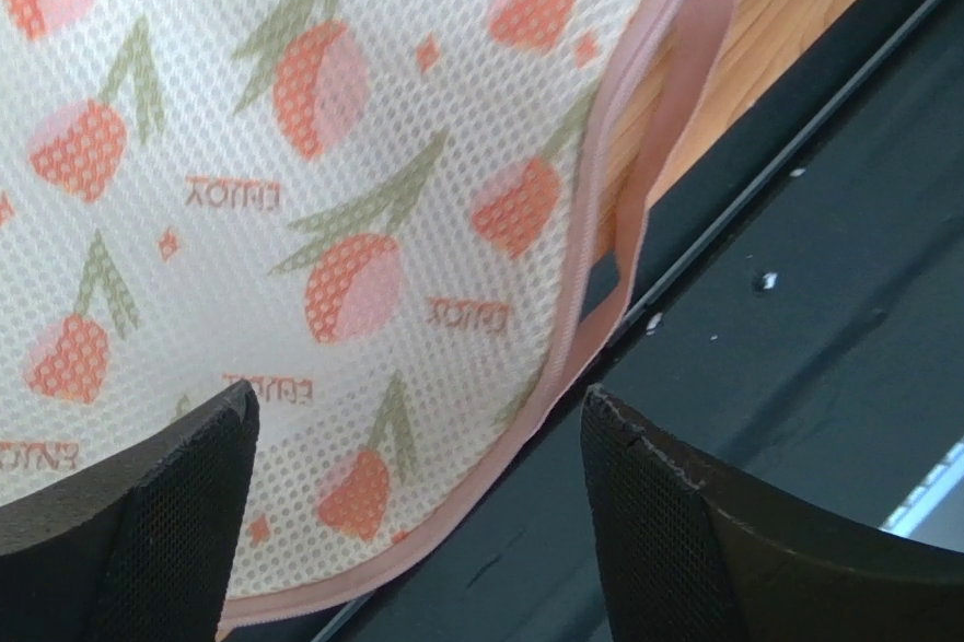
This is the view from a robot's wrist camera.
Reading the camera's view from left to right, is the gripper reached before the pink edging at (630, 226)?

yes

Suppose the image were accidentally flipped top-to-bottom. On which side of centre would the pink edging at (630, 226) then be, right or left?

right

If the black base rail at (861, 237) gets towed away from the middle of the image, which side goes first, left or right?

right

